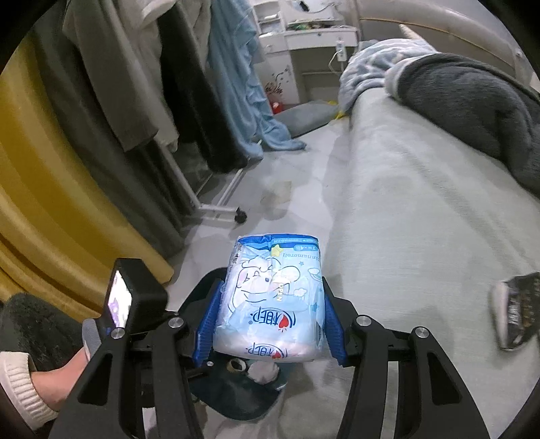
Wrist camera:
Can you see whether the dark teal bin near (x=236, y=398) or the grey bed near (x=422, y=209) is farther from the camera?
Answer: the dark teal bin
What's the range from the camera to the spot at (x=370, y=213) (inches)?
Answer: ~7.6 in
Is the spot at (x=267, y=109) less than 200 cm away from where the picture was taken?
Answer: yes
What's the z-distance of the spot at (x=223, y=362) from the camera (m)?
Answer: ~0.465 m
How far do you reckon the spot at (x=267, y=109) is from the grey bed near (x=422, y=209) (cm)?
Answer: ~117.5 cm
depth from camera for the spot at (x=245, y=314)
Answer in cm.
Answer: ~9.6 cm
